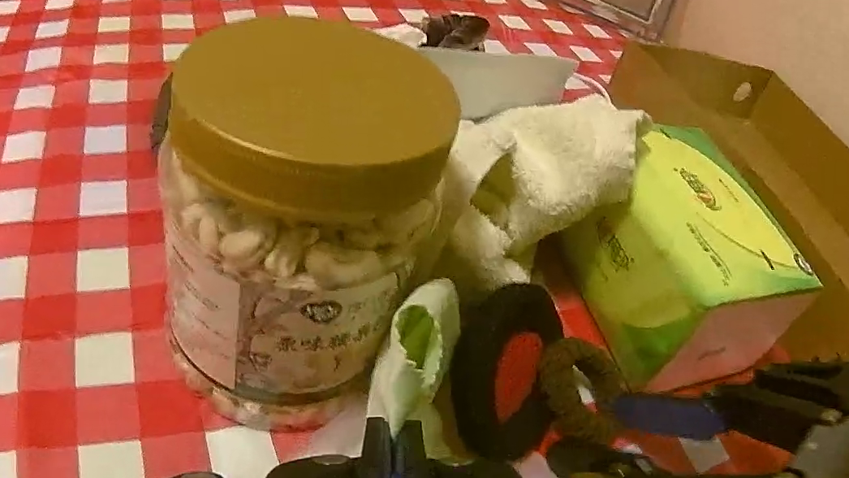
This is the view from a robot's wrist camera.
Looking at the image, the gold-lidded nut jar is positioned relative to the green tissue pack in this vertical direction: up.
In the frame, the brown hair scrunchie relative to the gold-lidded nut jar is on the right.
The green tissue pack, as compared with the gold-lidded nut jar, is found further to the right in the image.
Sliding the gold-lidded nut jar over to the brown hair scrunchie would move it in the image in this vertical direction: down.
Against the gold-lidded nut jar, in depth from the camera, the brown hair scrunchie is farther.
